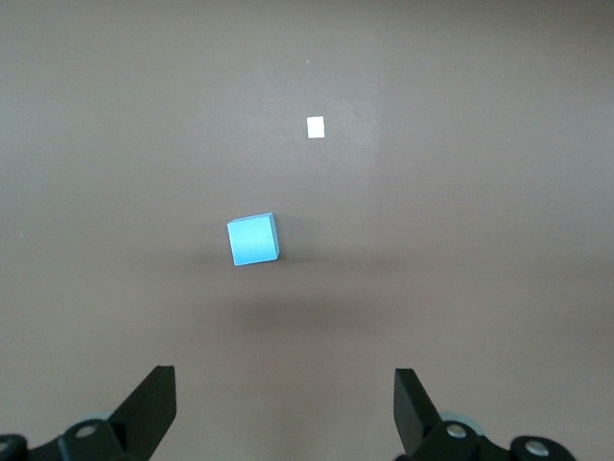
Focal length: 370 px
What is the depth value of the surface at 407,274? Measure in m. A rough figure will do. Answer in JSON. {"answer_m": 0.58}
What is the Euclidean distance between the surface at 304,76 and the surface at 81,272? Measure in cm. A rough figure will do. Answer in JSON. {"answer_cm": 45}
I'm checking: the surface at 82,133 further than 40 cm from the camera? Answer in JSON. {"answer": true}
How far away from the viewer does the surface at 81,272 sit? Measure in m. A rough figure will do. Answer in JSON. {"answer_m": 0.58}
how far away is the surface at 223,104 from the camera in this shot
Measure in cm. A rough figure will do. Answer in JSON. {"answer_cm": 54}
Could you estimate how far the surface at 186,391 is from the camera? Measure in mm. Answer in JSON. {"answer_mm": 615}
